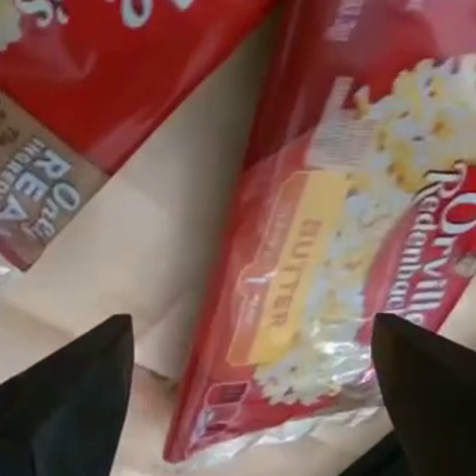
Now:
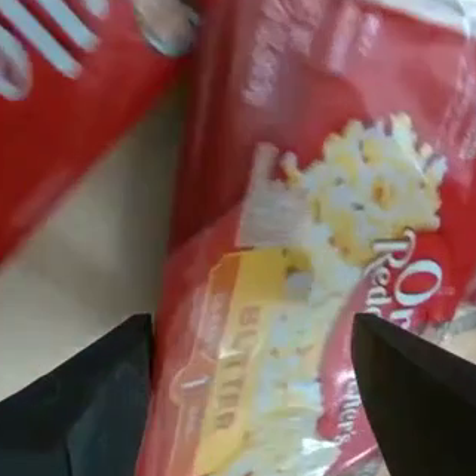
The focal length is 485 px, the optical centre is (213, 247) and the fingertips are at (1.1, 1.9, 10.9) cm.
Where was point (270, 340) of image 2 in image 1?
[325, 252]
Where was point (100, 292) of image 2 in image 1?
[176, 203]
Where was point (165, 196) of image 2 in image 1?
[237, 124]
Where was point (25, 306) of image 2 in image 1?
[122, 210]
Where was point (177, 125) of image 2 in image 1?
[260, 60]
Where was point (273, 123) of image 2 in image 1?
[352, 58]
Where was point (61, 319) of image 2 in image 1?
[147, 224]
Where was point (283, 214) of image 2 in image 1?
[351, 141]
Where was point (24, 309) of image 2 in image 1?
[121, 212]
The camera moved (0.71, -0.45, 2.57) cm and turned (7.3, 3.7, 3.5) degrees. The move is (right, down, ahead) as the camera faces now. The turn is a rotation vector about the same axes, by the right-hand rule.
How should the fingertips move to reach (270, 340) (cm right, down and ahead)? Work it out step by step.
Match in image 1: (325, 252)
Lens distortion: small
With the camera's turn undone = (325, 252) rotated by (-7.3, -3.7, -3.5) degrees = (295, 308)
Disparity in y = 308 - 340 = -32 px
Pixels from centre = 308 - 247 = 61 px
Depth = (focal length * move down - pixels from centre * move ahead) / disparity = (485 * (-0.45) - 61 * 2.57) / (-32) = (-218.25 - 156.77) / (-32) = -375.02 / (-32) = 11.7 cm
Right of the camera = (x - centre x) * depth / focal length = (270 - 213) * 11.7 / 485 = 1.4 cm
Down from the camera = (y - centre y) * depth / focal length = (340 - 247) * 11.7 / 485 = 2.2 cm
Offset = (right, down, depth) - fingertips = (1.4, 2.2, 11.7) - (1.1, 1.9, 10.9) = (0.3, 0.3, 0.8) cm
Is that point where the fingertips would close? maybe
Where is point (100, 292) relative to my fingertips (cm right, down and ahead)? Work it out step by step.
Match in image 1: (176, 203)
Lens distortion: small
With the camera's turn undone = (176, 203) rotated by (-7.3, -3.7, -3.5) degrees = (144, 268)
Disparity in x = 144 - 100 = 44 px
Pixels from centre = 144 - 213 = -69 px
Depth = (focal length * move right - pixels from centre * move ahead) / disparity = (485 * 0.71 - (-69) * 2.57) / 44 = (344.35 - (-177.33)) / 44 = 521.68 / 44 = 11.9 cm
Right of the camera = (x - centre x) * depth / focal length = (100 - 213) * 11.9 / 485 = -2.8 cm
Down from the camera = (y - centre y) * depth / focal length = (292 - 247) * 11.9 / 485 = 1.1 cm
Offset = (right, down, depth) - fingertips = (-2.8, 1.1, 11.9) - (1.1, 1.9, 10.9) = (-3.9, -0.8, 1.0) cm
Is that point where the fingertips would close? maybe
